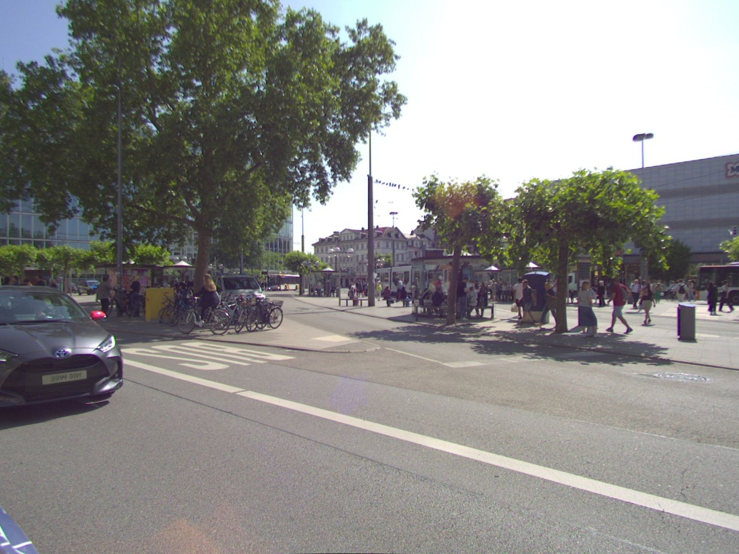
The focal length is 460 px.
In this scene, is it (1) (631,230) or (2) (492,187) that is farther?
(2) (492,187)

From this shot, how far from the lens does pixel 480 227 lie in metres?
15.4

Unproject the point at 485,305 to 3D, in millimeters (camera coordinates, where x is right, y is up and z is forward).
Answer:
(5144, -1241, 20763)

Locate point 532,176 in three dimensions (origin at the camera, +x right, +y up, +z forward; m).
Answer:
(5.52, 3.31, 15.84)

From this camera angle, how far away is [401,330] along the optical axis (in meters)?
16.4

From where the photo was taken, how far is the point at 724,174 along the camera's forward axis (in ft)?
176

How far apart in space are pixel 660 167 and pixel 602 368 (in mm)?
68632

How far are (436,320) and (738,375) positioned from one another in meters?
12.6

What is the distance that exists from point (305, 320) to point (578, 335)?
10.7 metres

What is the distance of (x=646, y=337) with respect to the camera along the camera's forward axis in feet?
45.9

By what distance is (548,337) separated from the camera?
14206mm

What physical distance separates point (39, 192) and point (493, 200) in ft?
74.2

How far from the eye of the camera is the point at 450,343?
12.7 metres

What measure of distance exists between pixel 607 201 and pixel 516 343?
4.41 m

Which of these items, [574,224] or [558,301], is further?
[558,301]

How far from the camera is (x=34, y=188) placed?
22885 mm

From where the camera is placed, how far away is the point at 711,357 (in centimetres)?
1045

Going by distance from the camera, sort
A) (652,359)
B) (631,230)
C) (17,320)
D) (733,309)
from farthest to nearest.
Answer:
1. (733,309)
2. (631,230)
3. (652,359)
4. (17,320)

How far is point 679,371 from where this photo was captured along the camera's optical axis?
864 cm

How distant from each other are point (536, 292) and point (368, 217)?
45.8 ft

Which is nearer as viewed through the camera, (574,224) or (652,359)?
(652,359)

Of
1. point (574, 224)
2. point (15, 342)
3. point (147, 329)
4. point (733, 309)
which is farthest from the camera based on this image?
point (733, 309)

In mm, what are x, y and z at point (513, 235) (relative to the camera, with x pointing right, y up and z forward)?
(5321, 1487, 17325)
